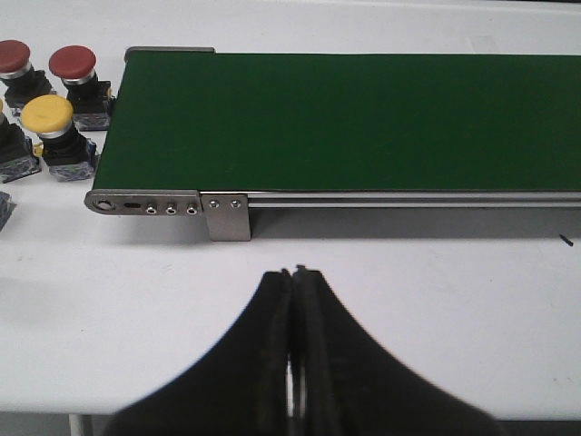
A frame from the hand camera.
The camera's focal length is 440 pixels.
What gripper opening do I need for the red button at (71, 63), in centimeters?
approx. 3.7 centimeters
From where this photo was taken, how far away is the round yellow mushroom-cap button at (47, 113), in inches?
approx. 13.6 inches
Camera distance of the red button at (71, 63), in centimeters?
approx. 37.8 centimeters
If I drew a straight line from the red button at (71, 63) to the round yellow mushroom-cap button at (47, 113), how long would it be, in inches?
approx. 2.3 inches
